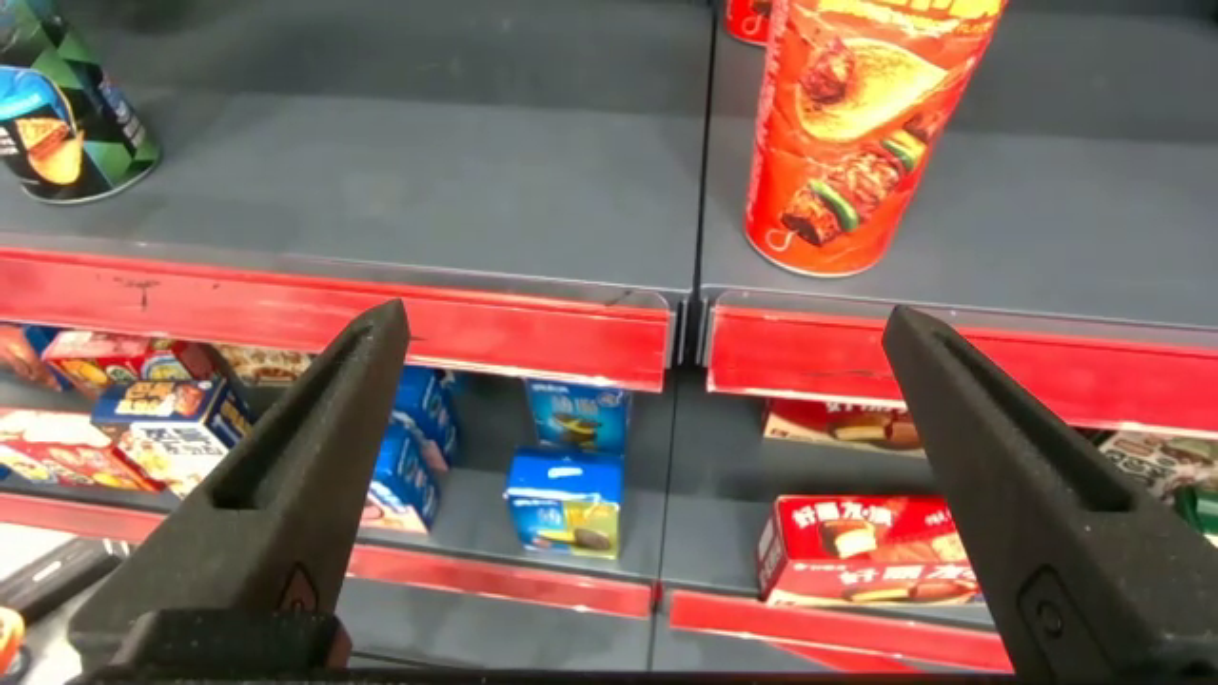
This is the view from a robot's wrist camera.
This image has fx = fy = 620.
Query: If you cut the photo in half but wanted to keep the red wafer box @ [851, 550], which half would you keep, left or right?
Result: Right
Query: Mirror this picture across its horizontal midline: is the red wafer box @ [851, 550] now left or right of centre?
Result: Right
